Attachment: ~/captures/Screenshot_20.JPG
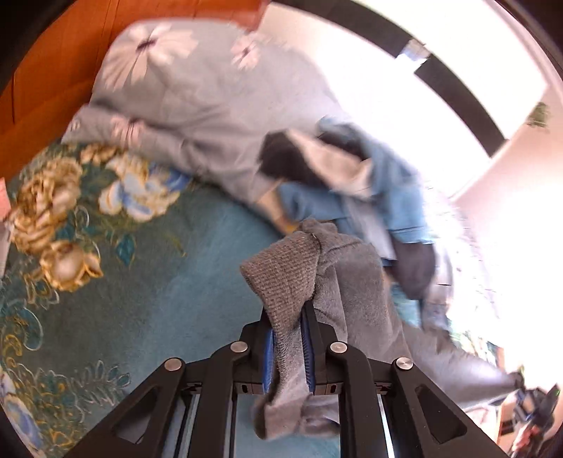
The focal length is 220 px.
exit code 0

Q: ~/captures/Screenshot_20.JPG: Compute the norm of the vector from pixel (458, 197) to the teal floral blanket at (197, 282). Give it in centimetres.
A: 213.2
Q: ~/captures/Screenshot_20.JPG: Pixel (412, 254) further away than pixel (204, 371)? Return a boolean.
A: true
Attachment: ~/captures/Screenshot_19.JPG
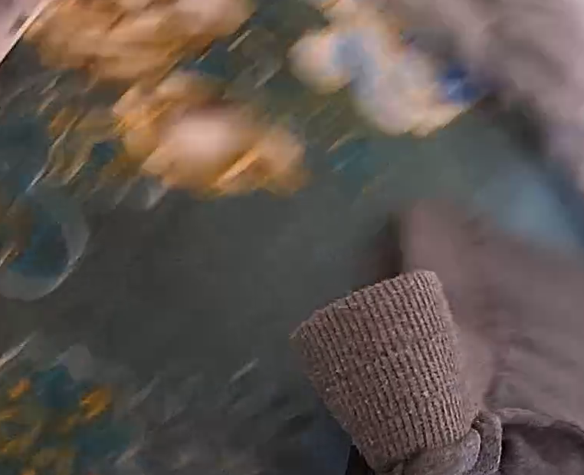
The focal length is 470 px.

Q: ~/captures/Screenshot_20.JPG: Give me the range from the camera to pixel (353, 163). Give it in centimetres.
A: 32.5
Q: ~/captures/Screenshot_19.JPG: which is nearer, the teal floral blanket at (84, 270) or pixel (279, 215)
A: teal floral blanket at (84, 270)
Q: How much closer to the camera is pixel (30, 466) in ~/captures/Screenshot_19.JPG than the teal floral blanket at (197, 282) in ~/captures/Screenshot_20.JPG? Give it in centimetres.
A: 11.2
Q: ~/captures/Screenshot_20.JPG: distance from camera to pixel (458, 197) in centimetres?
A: 146.4
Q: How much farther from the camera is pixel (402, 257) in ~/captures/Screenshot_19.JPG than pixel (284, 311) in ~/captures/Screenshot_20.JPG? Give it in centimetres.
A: 19.2
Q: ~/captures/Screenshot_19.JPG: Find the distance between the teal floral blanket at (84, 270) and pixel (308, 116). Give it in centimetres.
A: 19.1
